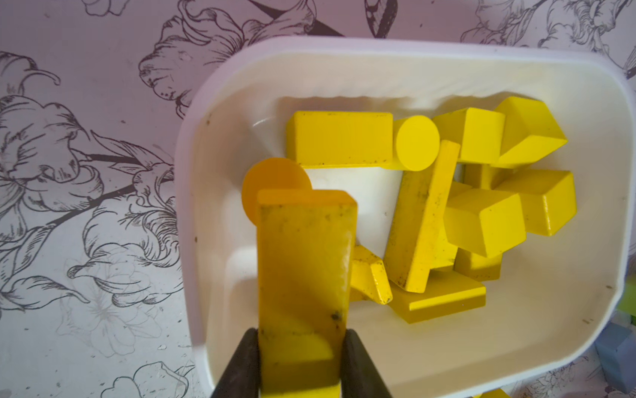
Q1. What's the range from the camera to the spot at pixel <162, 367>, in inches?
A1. approximately 6.1 inches

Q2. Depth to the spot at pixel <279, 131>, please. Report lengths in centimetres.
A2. approximately 15.4 centimetres

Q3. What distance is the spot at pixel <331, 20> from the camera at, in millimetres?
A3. approximately 162 millimetres

